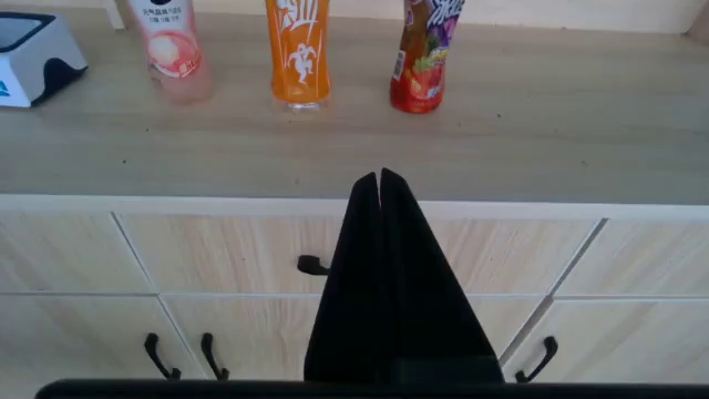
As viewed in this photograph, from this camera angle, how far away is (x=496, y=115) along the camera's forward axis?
39.9 cm

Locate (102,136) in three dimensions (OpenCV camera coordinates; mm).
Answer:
(-235, -60, 340)

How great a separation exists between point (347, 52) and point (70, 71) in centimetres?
32.6

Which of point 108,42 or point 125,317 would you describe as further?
point 108,42

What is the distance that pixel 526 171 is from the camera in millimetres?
336

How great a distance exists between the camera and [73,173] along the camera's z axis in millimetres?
305

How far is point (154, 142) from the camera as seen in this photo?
338mm

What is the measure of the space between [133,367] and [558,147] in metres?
0.567

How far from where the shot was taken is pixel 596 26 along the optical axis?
620mm

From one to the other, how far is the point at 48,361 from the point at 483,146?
56.8 centimetres

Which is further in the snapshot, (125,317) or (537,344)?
(537,344)

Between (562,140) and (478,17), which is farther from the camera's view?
(478,17)

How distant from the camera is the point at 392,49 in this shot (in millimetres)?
498

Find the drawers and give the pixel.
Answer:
(222, 266)

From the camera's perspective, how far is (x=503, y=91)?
439 millimetres

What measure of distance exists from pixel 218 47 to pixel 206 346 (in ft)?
1.219

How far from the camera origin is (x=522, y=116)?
0.402 metres

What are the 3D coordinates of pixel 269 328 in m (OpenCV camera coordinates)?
(-0.091, 0.140, 0.397)
